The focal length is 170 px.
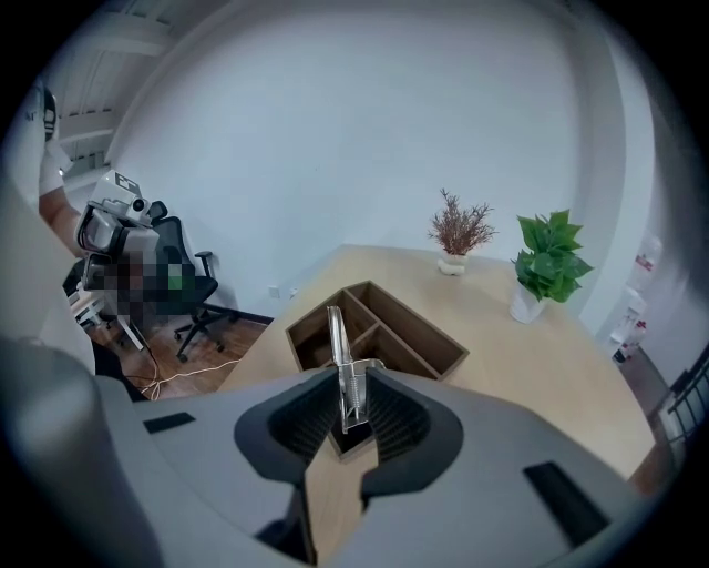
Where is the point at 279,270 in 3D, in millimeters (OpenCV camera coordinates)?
(-481, -102, 1058)

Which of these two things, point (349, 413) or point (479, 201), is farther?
point (479, 201)

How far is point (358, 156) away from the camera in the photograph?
2.188ft

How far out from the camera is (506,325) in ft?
1.077

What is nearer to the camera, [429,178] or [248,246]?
[429,178]

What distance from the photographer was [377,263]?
666 mm

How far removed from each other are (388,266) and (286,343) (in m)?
0.461

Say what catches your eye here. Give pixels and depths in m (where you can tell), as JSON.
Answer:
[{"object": "green potted plant", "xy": [548, 261]}, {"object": "dried reddish plant", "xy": [459, 227], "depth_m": 0.489}]

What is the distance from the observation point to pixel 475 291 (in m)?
0.472

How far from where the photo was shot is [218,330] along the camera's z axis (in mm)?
1228

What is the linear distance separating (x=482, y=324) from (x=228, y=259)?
1494 mm

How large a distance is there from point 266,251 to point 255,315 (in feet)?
2.070

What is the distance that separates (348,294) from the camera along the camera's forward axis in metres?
0.258

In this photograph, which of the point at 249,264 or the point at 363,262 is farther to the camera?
the point at 249,264

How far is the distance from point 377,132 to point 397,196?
1.031 ft

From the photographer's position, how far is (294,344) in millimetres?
256

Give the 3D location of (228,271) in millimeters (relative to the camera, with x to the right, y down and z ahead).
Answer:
(-981, -114, 1153)

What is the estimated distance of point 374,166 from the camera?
0.677 meters
